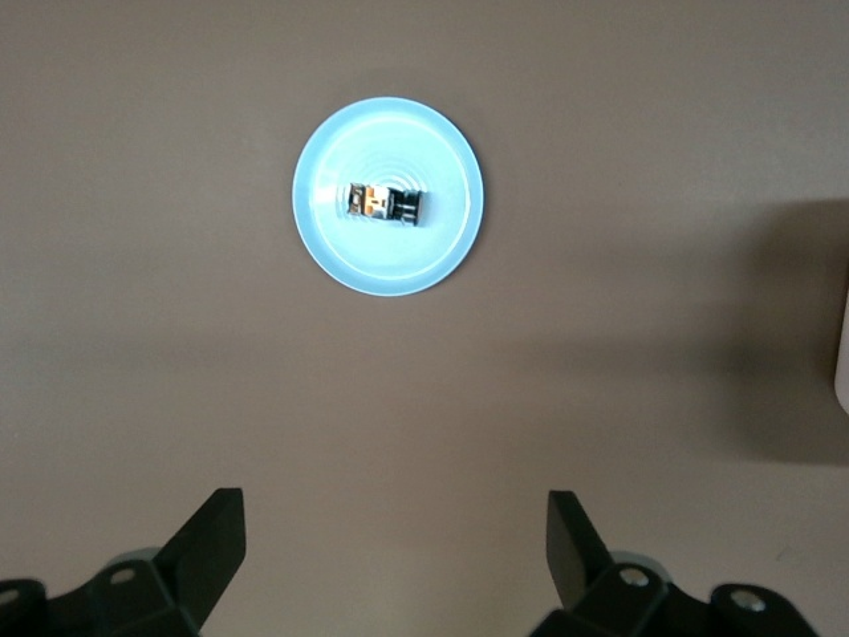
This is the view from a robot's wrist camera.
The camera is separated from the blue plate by 19 inches.
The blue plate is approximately 7 inches in width.
